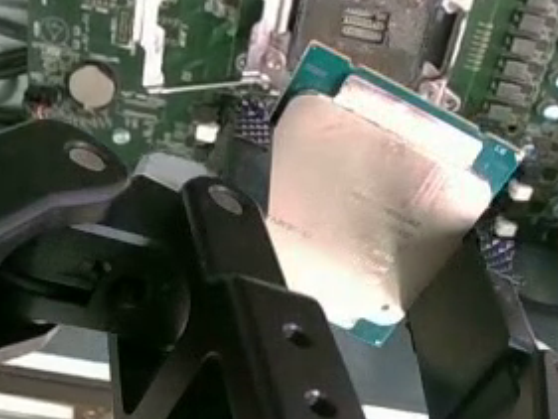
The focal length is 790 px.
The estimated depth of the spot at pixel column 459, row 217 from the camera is 14.7 cm.
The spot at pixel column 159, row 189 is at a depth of 11.8 cm.
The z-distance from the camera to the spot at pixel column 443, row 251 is 15.1 cm.
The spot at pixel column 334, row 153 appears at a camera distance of 14.1 cm.
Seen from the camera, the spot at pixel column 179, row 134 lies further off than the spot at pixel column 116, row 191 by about 26.9 cm.
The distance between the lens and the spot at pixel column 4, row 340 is 10.0 cm.
